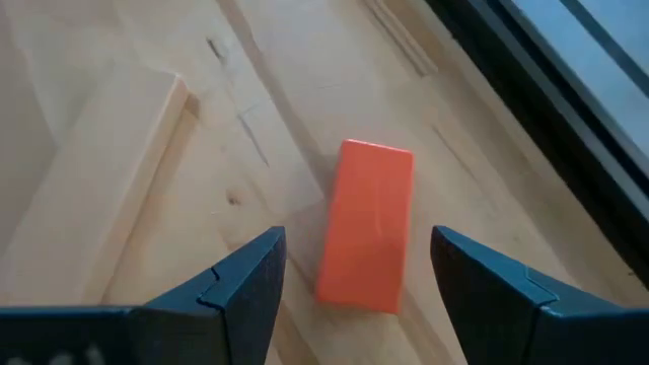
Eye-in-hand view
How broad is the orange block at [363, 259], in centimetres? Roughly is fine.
3 cm
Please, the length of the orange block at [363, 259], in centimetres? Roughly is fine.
6 cm
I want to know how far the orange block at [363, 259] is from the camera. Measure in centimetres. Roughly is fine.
11 cm
